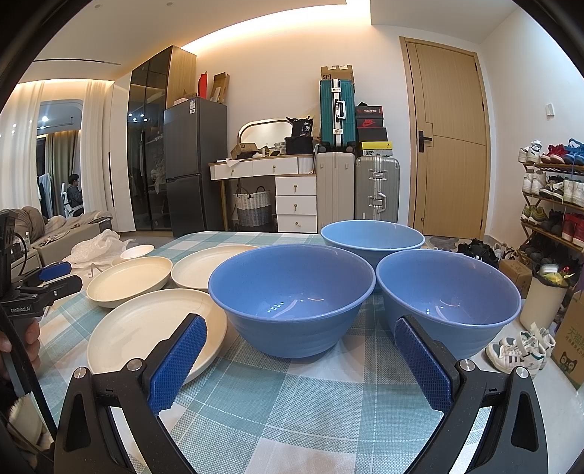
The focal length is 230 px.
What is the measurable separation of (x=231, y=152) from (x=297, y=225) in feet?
3.412

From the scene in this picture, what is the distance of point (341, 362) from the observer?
0.229m

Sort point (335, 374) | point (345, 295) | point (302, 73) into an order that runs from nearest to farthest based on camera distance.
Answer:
point (335, 374), point (345, 295), point (302, 73)

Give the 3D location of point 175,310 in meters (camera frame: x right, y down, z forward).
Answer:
(-0.185, 0.112, 0.313)

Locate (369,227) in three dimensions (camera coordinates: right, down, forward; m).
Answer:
(0.163, -0.021, 0.464)

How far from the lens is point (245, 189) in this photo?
8.129 ft

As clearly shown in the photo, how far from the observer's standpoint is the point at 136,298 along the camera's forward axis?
0.311 meters

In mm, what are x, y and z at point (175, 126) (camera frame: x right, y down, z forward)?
(-1322, -1267, 2129)

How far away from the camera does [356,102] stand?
2090mm

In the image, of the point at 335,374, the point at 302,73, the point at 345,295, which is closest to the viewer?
the point at 335,374

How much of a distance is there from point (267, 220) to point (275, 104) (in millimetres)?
1369

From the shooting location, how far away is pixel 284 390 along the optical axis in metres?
0.195

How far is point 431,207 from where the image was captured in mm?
2248

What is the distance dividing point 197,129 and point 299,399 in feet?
8.232

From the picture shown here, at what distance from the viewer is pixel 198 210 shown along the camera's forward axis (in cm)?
233.4

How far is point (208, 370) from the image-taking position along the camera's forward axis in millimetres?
219

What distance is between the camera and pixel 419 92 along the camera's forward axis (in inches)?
75.25

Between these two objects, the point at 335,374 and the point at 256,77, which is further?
the point at 256,77

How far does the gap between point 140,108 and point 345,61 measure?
2674 millimetres

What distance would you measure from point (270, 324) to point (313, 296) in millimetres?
154

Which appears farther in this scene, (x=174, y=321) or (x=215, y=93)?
(x=215, y=93)

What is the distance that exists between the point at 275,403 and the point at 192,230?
8.354 ft

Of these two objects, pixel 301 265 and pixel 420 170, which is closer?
pixel 301 265
